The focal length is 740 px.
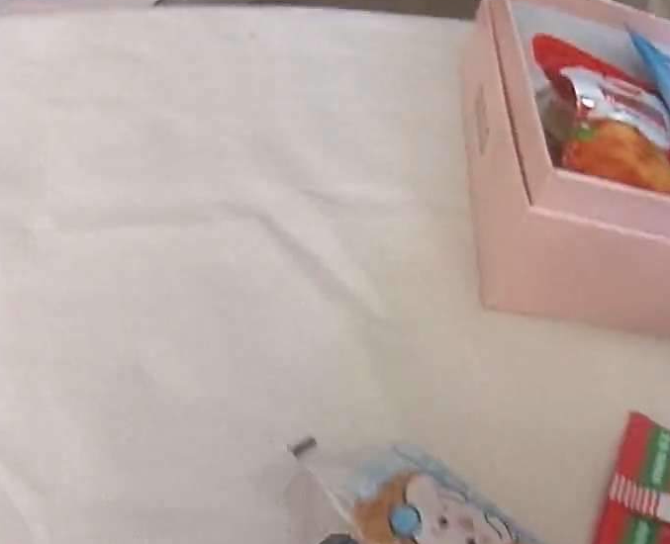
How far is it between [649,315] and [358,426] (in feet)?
0.42

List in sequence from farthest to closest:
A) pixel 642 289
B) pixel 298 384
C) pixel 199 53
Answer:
pixel 199 53 > pixel 642 289 > pixel 298 384

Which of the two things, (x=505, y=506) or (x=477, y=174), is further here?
(x=477, y=174)

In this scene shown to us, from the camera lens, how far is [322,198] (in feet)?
1.02

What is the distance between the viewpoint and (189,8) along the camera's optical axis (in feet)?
1.37

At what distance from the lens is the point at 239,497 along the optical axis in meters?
0.21

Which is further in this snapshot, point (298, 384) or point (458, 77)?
point (458, 77)

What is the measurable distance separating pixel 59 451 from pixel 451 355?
5.45 inches

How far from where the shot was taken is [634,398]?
0.26 meters

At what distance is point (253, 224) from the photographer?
0.29m

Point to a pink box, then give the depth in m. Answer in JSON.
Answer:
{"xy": [662, 271], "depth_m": 0.259}

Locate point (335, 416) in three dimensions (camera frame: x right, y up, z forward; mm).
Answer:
(0, -46, 234)

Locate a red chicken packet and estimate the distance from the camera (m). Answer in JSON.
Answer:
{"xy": [613, 142], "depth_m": 0.298}

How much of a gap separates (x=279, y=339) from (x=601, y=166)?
0.486 ft

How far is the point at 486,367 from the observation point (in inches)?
10.18

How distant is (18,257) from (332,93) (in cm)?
18.2

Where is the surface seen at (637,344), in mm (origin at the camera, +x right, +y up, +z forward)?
(121, -28, 279)

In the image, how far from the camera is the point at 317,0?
67.08 inches

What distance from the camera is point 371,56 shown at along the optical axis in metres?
0.41
